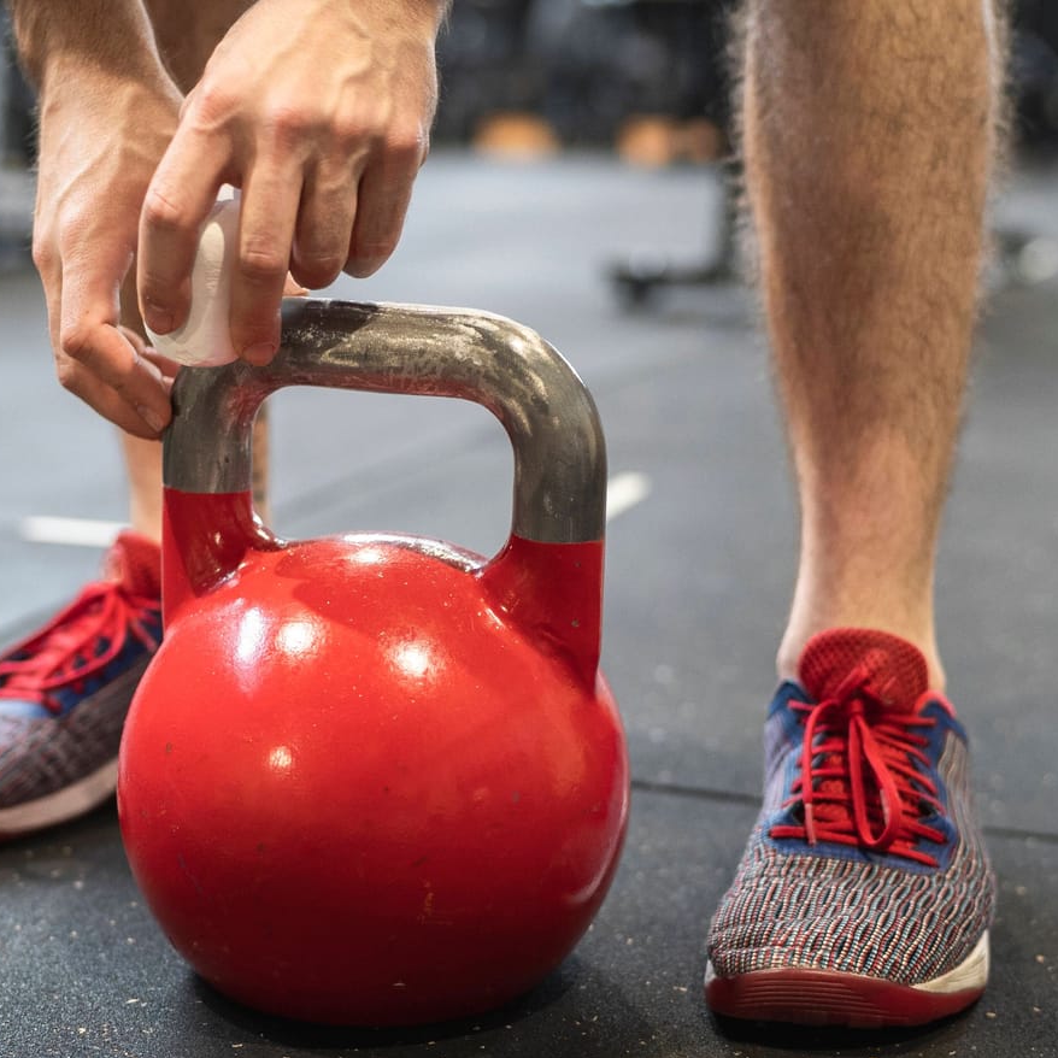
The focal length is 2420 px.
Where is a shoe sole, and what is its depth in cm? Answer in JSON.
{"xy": [847, 994], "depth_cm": 98.5}
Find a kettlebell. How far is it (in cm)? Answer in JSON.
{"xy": [375, 703], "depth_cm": 90.7}
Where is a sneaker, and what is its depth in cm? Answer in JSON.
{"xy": [858, 851], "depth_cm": 105.4}
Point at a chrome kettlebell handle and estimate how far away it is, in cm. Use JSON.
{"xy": [410, 369], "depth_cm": 91.7}
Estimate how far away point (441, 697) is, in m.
0.910
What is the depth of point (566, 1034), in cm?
98.7
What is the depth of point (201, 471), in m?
0.958
